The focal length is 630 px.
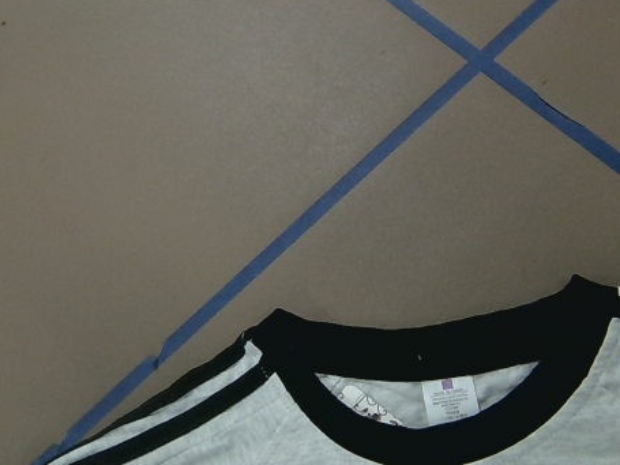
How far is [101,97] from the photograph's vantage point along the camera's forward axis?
457mm

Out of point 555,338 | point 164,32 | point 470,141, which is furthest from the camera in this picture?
point 164,32

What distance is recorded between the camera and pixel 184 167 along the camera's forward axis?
417 millimetres

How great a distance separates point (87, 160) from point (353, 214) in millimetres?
198

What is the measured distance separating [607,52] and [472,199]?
11.5 centimetres

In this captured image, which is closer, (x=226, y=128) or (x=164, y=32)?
(x=226, y=128)

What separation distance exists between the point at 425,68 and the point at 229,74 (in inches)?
5.23

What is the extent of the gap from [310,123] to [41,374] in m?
0.23

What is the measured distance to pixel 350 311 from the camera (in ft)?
1.16

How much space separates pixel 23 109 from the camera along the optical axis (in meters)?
0.47

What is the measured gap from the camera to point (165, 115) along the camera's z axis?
0.44m

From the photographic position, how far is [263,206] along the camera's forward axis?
1.282 ft

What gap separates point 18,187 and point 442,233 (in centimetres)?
30.1

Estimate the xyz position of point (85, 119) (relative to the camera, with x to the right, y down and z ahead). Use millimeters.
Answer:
(-163, -82, 455)

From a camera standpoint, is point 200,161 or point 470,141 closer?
point 470,141

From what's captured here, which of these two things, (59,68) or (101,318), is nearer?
(101,318)

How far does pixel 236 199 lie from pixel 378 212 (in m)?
0.09

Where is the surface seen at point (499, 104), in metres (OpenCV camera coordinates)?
(0.110, -0.075, 0.373)

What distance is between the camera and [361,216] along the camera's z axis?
14.62 inches

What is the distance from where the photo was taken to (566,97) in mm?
364

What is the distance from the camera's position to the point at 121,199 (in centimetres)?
42.1

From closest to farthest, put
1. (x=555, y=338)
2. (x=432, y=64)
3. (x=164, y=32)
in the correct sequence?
(x=555, y=338)
(x=432, y=64)
(x=164, y=32)

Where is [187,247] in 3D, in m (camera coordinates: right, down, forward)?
(-0.077, 0.009, 0.395)
